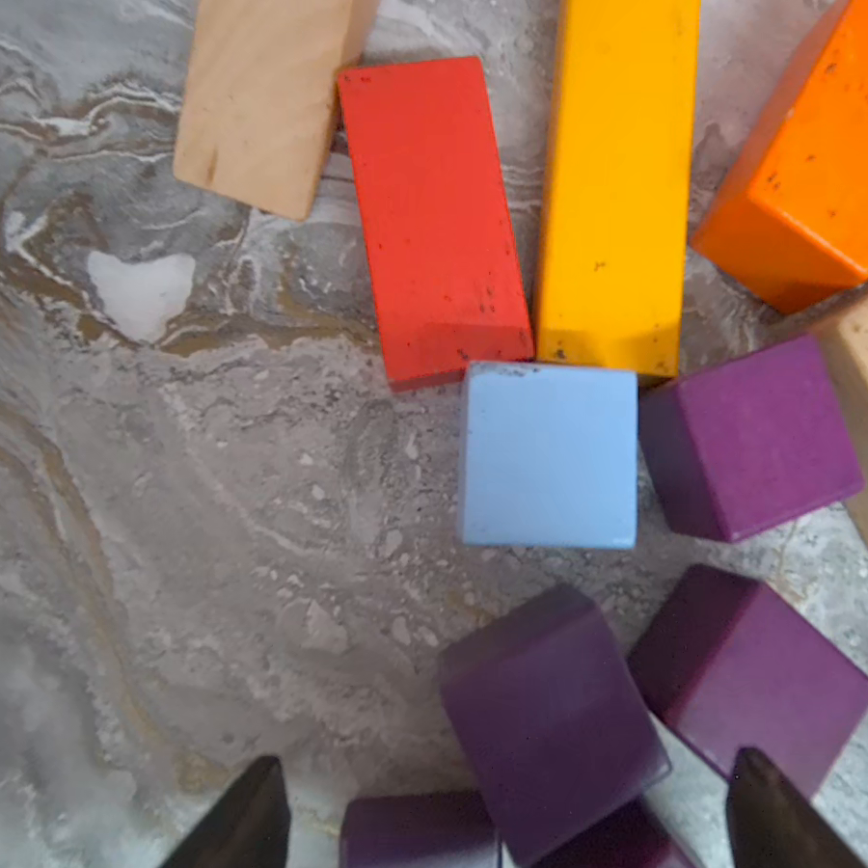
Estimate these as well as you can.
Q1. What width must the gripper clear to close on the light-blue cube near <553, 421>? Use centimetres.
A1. 3.0 centimetres.

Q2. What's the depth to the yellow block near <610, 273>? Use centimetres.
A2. 13.2 centimetres.

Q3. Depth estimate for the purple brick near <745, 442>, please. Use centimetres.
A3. 11.7 centimetres.

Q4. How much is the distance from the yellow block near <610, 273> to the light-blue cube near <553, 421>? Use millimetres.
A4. 36 millimetres.

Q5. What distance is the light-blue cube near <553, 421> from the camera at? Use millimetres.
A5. 113 millimetres.

